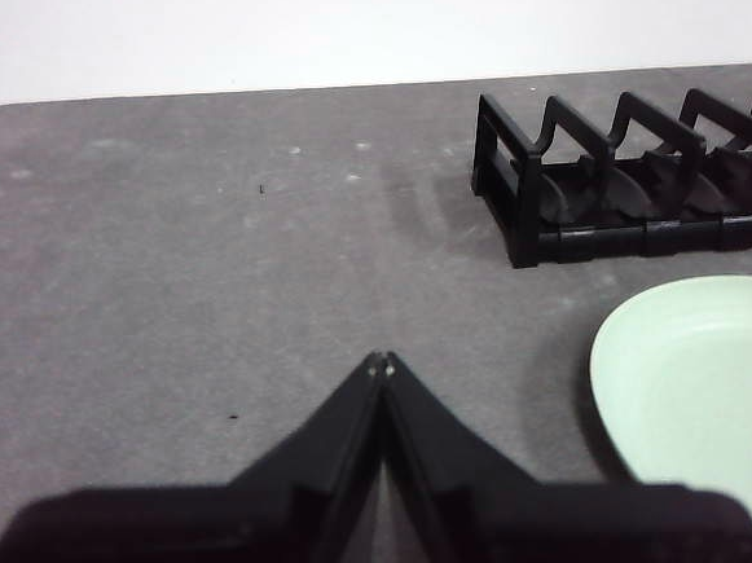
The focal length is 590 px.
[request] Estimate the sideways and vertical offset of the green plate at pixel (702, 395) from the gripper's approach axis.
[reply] Right: 15.1 cm, then down: 8.9 cm.
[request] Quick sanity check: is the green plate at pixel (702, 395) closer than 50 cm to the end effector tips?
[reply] Yes.
